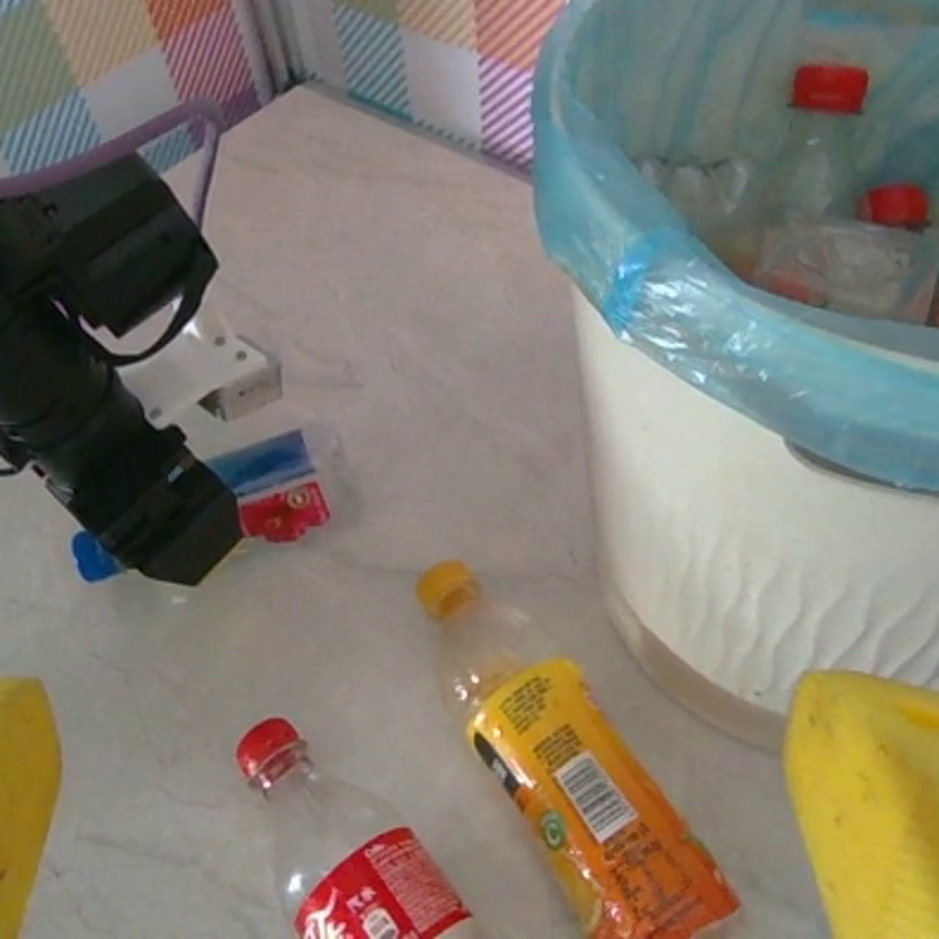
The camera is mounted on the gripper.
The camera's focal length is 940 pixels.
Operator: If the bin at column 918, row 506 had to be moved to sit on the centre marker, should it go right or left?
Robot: Left.
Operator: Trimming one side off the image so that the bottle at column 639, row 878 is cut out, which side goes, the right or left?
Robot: Right.
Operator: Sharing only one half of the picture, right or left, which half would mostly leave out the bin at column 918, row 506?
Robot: Left.
